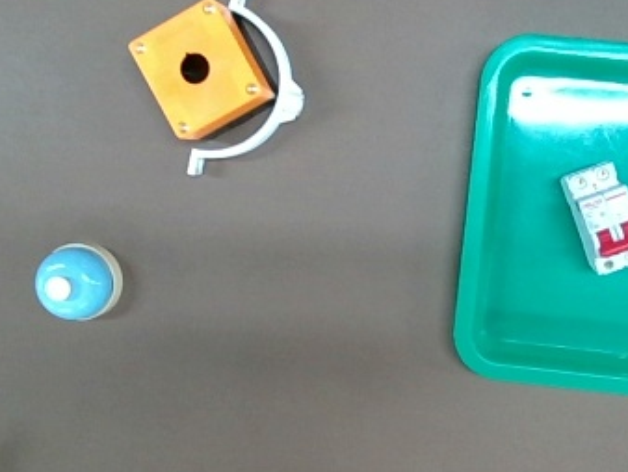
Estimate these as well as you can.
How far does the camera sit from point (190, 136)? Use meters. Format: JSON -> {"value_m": 0.546}
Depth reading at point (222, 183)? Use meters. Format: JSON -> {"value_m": 0.602}
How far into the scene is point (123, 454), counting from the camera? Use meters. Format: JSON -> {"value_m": 0.648}
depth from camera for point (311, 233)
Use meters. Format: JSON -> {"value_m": 0.591}
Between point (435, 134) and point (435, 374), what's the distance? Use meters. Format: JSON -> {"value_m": 0.195}
